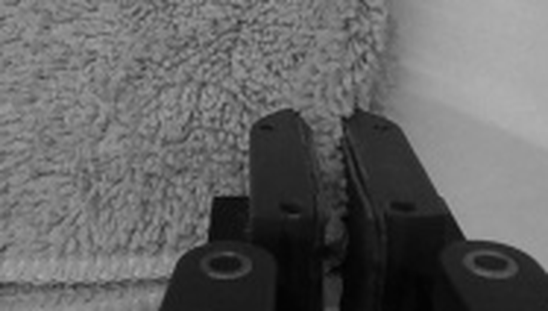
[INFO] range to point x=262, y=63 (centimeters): 10.8
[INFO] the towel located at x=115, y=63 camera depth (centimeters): 11.8
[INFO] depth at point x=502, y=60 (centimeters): 12.3
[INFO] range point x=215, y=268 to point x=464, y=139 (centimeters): 6.6
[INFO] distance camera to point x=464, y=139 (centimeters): 11.9
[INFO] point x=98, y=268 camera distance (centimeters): 9.4
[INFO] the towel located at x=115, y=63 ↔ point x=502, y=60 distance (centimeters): 7.4
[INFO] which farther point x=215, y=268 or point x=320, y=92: point x=320, y=92
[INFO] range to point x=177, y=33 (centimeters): 11.7
